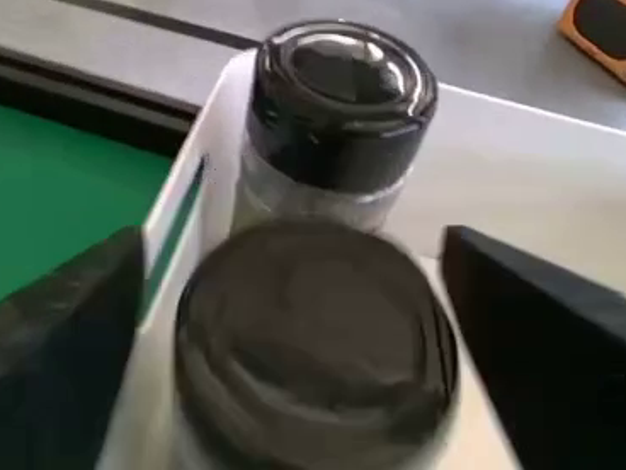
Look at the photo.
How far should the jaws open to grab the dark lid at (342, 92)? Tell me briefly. It measures about 4.5 centimeters.
